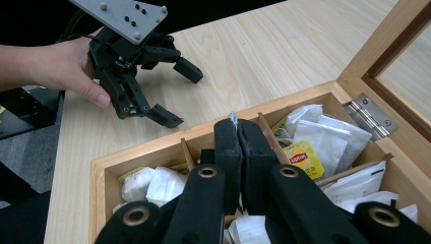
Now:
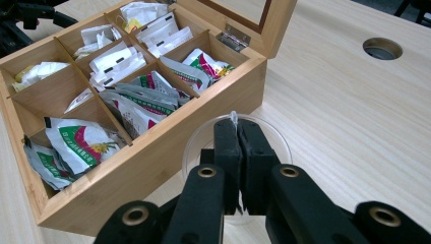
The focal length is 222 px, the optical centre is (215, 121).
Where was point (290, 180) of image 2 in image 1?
on the gripper
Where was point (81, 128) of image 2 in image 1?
out of view
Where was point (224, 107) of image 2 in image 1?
out of view
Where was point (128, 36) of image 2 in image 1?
hidden
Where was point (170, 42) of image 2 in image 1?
hidden
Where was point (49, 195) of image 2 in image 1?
out of view
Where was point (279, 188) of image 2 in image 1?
on the gripper
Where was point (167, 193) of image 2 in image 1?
out of view
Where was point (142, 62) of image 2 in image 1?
out of view
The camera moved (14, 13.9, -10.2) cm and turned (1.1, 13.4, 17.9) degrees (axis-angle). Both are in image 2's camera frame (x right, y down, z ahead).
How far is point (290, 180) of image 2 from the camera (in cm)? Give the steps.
In image 1: it moves with the camera, so can't triangulate
Estimated depth ~ 6.7 cm
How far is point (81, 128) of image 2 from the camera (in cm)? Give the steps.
In image 1: out of view, so can't triangulate
Estimated depth ~ 20.3 cm
